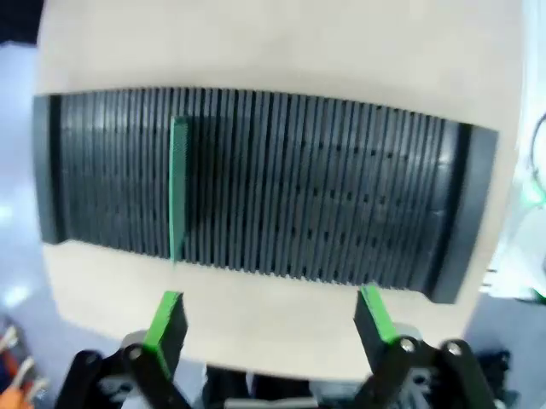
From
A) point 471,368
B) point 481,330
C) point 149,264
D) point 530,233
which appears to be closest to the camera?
point 471,368

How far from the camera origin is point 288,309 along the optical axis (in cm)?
33.1

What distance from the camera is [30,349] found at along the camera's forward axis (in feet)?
5.42

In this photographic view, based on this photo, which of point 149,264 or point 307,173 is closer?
point 307,173

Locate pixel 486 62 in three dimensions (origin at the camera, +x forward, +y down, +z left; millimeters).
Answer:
(243, -154, -225)

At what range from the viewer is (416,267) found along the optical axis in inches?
11.31

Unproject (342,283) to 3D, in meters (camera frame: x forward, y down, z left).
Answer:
(0.307, 0.077, -0.072)

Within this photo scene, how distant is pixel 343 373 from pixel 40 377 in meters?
2.73

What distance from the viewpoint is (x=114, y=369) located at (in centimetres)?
8.8

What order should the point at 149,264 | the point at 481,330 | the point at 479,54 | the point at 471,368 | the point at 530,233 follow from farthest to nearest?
1. the point at 481,330
2. the point at 530,233
3. the point at 149,264
4. the point at 479,54
5. the point at 471,368

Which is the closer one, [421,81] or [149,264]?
[421,81]

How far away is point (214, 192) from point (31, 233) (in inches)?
64.39

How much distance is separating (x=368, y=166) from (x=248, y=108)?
119 mm

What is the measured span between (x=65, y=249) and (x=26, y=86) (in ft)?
4.50

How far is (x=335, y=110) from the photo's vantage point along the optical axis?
0.846 ft

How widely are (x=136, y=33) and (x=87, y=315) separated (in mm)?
388

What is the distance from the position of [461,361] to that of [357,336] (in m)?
0.28

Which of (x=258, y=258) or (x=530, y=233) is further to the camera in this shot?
(x=530, y=233)

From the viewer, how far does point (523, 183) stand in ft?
1.34

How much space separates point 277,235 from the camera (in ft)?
0.98

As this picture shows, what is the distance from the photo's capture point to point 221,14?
0.856 ft

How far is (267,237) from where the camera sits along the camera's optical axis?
0.30 metres

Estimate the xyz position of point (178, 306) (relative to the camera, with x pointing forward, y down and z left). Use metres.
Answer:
(0.129, 0.043, 0.042)
